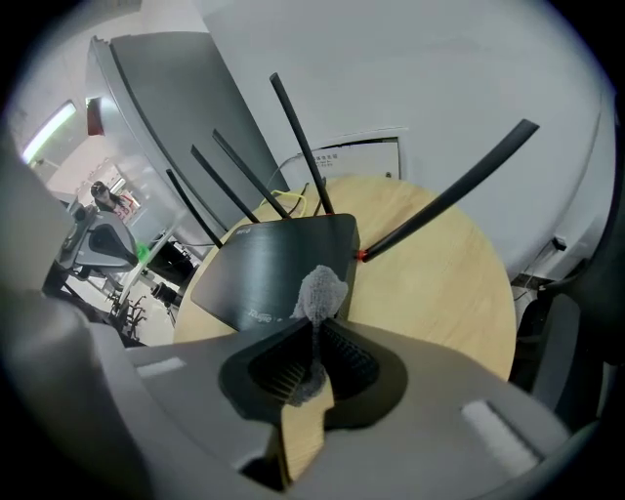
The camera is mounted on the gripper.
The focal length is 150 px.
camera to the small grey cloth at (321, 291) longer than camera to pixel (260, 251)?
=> no
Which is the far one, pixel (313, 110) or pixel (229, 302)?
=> Between pixel (313, 110) and pixel (229, 302), the greater distance from the camera belongs to pixel (313, 110).
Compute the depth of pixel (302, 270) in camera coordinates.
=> Pixel (302, 270) appears at a camera distance of 15.7 centimetres.
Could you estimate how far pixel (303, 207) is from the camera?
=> The distance from the camera to pixel (303, 207) is 33.1 centimetres.
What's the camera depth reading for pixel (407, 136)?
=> The image puts pixel (407, 136) at a depth of 23.9 centimetres.
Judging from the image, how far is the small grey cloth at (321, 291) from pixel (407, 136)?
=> A string stretched from the small grey cloth at (321, 291) to pixel (407, 136) would measure 35.7 centimetres.
